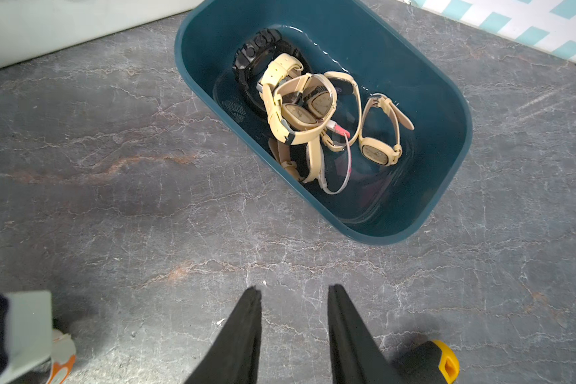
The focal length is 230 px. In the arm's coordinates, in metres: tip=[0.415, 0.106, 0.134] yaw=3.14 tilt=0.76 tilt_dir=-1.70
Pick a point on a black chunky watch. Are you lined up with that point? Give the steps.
Black chunky watch: at (257, 52)
Spot straight below the gripper: (278, 273)
Error right in the picture ≈ -0.026 m
Error up in the picture ≈ 0.181 m
Picture right, in the arm's axes = (cos(yaw), sin(yaw)) = (cos(3.14), sin(3.14)) = (-1.000, 0.002)
Picture up, in the arm's axes = (-sin(yaw), cos(yaw)) = (-0.002, -1.000)
Move = error right × picture right + error up × picture up = -0.026 × (-1.000, 0.002) + 0.181 × (-0.002, -1.000) = (0.026, -0.181) m
New position = tip + move = (0.415, 0.106) + (0.026, -0.181) = (0.441, -0.075) m
Distance to move = √(0.026² + (-0.181)²) = 0.183 m
Lined up (within 0.02 m)? 0.183 ≥ 0.02, so no
